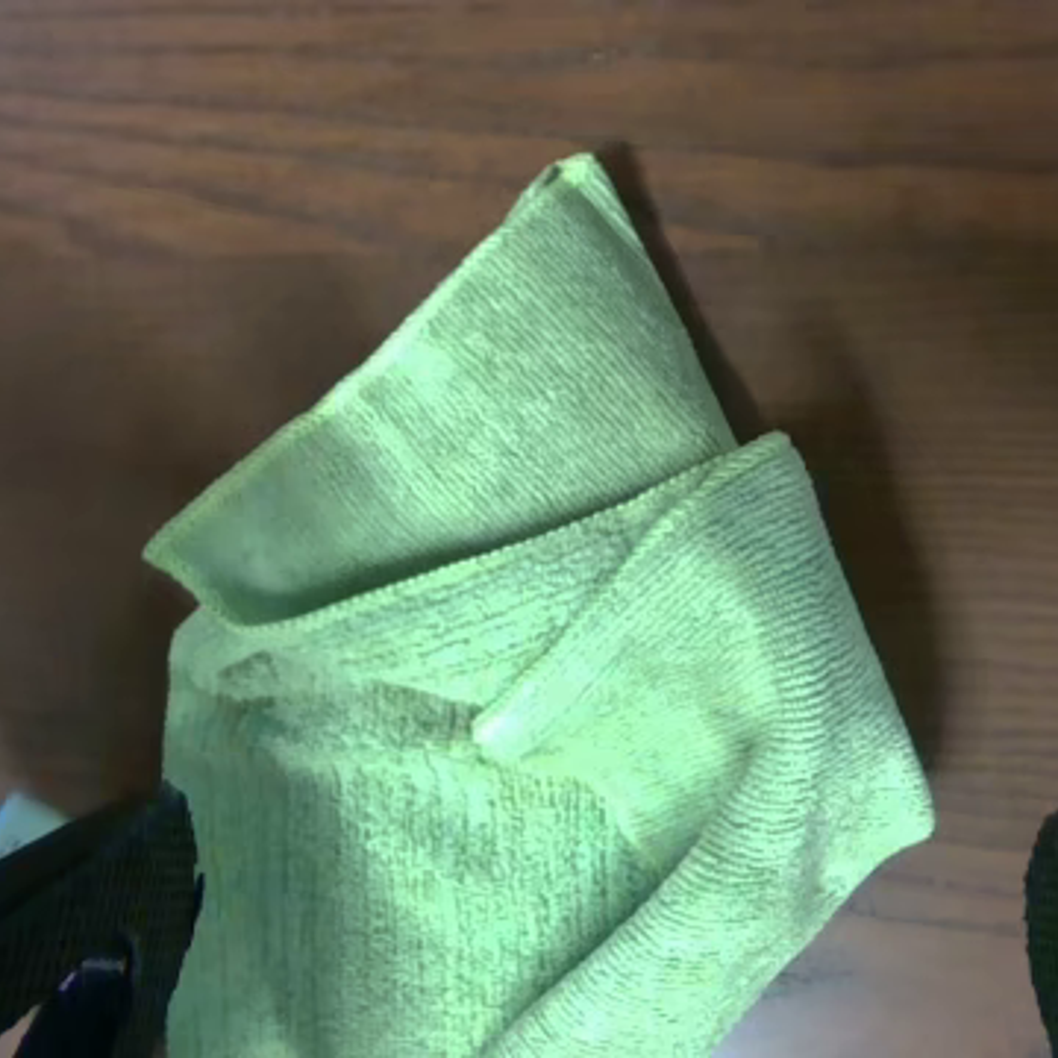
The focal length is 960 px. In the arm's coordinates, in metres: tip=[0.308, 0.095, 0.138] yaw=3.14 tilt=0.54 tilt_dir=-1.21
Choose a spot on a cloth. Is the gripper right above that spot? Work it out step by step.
Cloth: at (542, 765)
Where the gripper would land: (732, 705)
Error right in the image: about -0.046 m
Error up in the image: about -0.015 m
Image right, in the arm's axes = (cos(yaw), sin(yaw)) = (cos(3.14), sin(3.14)) = (-1.000, 0.002)
Image up, in the arm's axes = (-sin(yaw), cos(yaw)) = (-0.002, -1.000)
Move = error right * image right + error up * image up = -0.046 * (-1.000, 0.002) + (-0.015) * (-0.002, -1.000) = (0.046, 0.015) m
Goal = tip + move = (0.308, 0.095) + (0.046, 0.015) = (0.354, 0.110) m
Length of the move = sqrt(0.046^2 + 0.015^2) = 0.048 m
Lined up (within 0.02 m)? 0.048 >= 0.02, so no
